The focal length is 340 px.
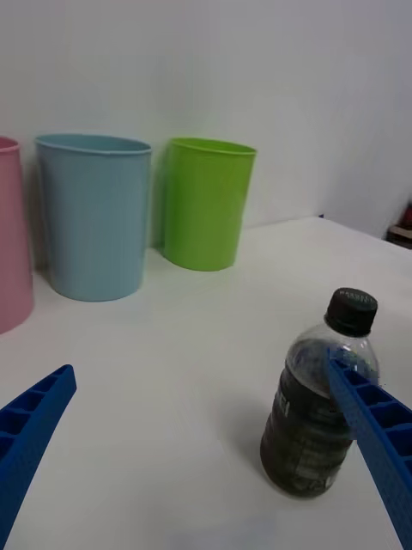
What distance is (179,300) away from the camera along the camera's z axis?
0.553 meters

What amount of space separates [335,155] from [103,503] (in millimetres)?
1032

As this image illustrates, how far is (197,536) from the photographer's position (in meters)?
0.249

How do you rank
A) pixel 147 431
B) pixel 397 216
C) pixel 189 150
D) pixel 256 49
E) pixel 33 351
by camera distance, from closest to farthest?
1. pixel 147 431
2. pixel 33 351
3. pixel 189 150
4. pixel 256 49
5. pixel 397 216

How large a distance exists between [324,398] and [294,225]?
80.3 cm

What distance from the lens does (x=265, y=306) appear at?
565 millimetres

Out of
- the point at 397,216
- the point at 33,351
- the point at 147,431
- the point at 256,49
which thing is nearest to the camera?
the point at 147,431

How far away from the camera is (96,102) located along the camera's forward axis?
0.527 m

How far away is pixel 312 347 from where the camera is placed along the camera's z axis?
243 millimetres

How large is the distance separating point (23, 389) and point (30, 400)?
273mm

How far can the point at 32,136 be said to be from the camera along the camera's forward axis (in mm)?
493

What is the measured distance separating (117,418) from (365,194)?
122.1cm

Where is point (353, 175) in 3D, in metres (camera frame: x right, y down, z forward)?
(0.499, -0.339, 1.127)

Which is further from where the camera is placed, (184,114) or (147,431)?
(184,114)

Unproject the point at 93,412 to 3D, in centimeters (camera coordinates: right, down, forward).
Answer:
(-11.2, 13.7, 34.0)

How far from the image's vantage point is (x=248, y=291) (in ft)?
1.972

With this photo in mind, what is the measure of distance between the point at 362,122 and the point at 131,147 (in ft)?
2.648

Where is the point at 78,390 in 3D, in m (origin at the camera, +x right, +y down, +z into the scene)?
(-0.137, 0.123, 0.364)

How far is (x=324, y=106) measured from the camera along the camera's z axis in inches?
34.37

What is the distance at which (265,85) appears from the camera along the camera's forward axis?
72.0 cm

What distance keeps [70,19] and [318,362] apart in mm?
538

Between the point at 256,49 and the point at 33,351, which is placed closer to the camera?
the point at 33,351

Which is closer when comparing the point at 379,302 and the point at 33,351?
the point at 33,351
